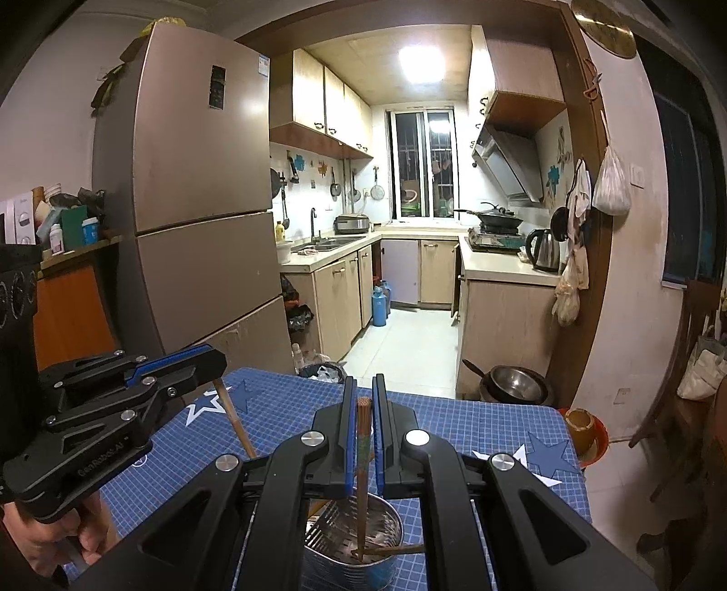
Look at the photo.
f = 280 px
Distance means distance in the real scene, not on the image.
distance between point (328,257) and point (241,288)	846 mm
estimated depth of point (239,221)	847 mm
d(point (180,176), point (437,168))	2919 mm
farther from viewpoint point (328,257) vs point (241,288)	point (328,257)
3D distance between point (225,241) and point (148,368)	800 mm
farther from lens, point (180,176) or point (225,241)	point (225,241)
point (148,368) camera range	115 mm
